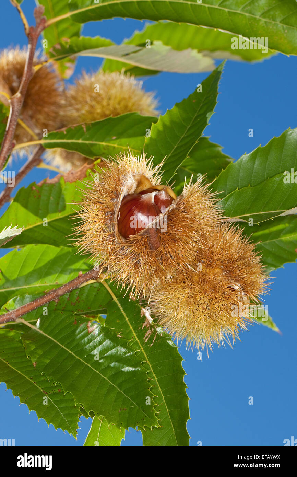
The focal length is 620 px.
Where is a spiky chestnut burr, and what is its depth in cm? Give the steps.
Pixel: (152, 239)
Endpoints: (81, 205), (202, 243)
Apparent size = √((202 − 81)² + (243 − 205)²) = 127 px
Actual size ≈ 6.3 cm
Distance from the camera = focal length × actual size ÷ apparent size = 620 × 6.3 ÷ 127 = 30.8 cm
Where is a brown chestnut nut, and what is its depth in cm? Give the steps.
Pixel: (141, 210)
Endpoints: (118, 228), (170, 189)
Apparent size = √((170 − 118)² + (228 − 189)²) = 65 px
Actual size ≈ 3.2 cm
Distance from the camera = focal length × actual size ÷ apparent size = 620 × 3.2 ÷ 65 = 30.5 cm
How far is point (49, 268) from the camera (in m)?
0.374
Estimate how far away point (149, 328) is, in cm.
34.1
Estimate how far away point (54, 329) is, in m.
0.348
